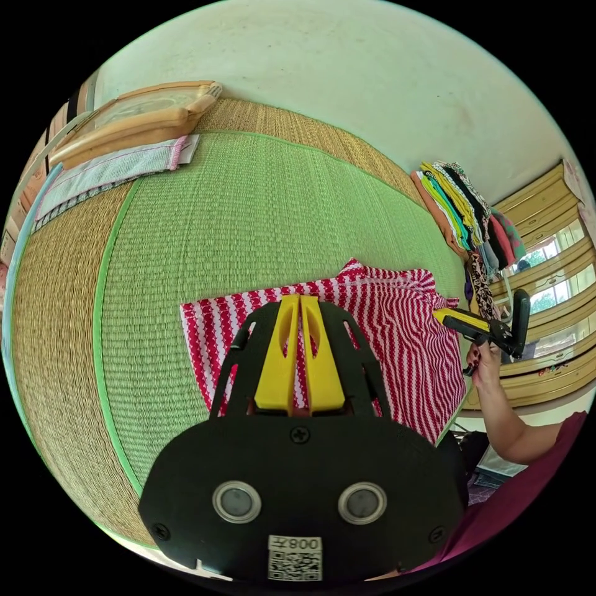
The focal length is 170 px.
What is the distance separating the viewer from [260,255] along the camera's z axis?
24.6 centimetres

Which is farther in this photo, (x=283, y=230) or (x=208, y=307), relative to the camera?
(x=283, y=230)

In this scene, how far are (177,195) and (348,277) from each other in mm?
313

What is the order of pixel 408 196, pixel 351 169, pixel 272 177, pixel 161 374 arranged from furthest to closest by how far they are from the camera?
pixel 408 196
pixel 351 169
pixel 272 177
pixel 161 374

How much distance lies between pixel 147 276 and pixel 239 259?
0.129 meters

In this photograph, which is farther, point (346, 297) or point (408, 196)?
point (408, 196)

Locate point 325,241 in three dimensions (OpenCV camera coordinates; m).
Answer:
(0.045, -0.116, 0.310)

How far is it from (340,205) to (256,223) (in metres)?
0.212

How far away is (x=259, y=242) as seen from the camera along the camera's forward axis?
0.824ft

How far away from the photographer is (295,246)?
0.278 meters

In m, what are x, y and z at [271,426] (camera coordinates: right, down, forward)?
(-0.010, 0.041, 0.050)

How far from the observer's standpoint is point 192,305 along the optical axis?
0.592 ft

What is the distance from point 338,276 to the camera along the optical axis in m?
0.275

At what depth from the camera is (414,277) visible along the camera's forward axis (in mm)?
374

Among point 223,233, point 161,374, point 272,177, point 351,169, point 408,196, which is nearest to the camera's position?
point 161,374

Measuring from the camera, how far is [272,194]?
287 mm

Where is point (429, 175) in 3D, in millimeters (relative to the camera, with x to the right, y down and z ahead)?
(720, -723, 661)

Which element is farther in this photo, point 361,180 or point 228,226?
point 361,180

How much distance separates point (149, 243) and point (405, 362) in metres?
0.480

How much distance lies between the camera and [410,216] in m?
0.548

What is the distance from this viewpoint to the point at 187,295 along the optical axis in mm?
190

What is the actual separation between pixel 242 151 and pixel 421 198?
3.163 ft

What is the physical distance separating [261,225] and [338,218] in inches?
6.88
